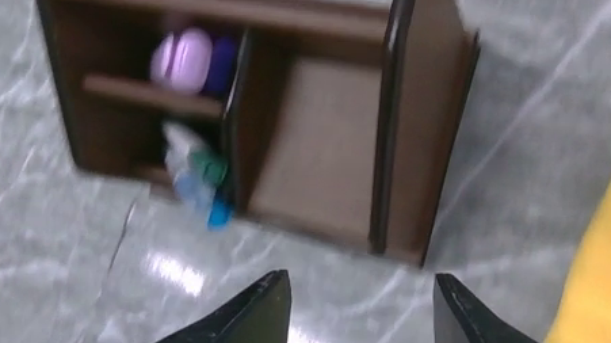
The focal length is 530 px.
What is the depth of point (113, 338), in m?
0.39
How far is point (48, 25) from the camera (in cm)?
25.6
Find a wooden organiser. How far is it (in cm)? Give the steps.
Position in the image: (335, 126)
Edges: (37, 1), (463, 104)
Apparent size = sqrt((463 - 37)^2 + (104 - 1)^2) = 438 px
Actual size ≈ 22.4 cm
Depth = focal length * actual size / apparent size = 530 * 22.4 / 438 = 27.1 cm
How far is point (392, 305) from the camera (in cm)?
33.5
